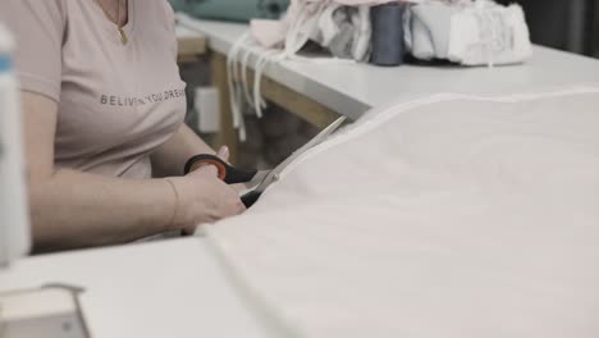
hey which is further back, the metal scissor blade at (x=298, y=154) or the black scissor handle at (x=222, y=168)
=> the black scissor handle
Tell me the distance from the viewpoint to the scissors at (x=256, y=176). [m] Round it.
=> 1.76 m
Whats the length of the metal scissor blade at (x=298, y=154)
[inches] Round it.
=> 5 in
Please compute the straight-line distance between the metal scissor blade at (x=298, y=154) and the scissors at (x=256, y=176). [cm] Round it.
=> 23 cm
